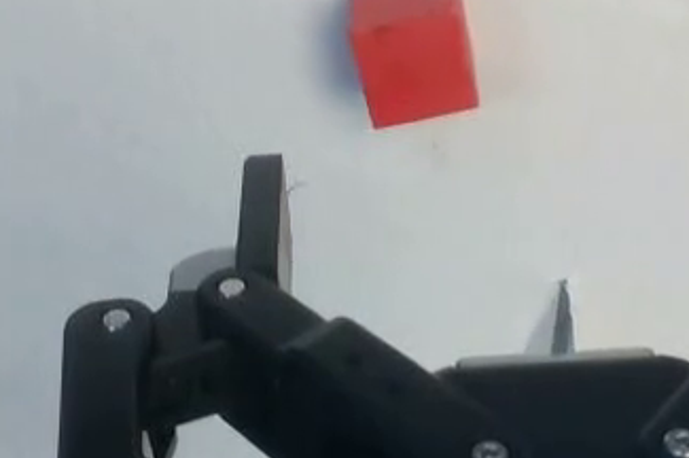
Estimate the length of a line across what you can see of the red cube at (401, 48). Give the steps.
Real span ≈ 5.1 cm
Endpoints: (352, 60), (468, 34)
Span in pixels = √((468 - 352)² + (60 - 34)²) = 119 px
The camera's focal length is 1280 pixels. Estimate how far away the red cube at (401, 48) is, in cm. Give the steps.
Distance = focal length · real span / span in pixels = 1280 · 5.1 / 119 = 54.9 cm
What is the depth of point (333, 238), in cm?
68.6
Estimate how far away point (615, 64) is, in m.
0.618
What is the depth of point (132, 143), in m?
0.651
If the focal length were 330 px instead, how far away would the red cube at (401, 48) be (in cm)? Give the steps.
Distance = focal length · real span / span in pixels = 330 · 5.1 / 119 = 14.1 cm
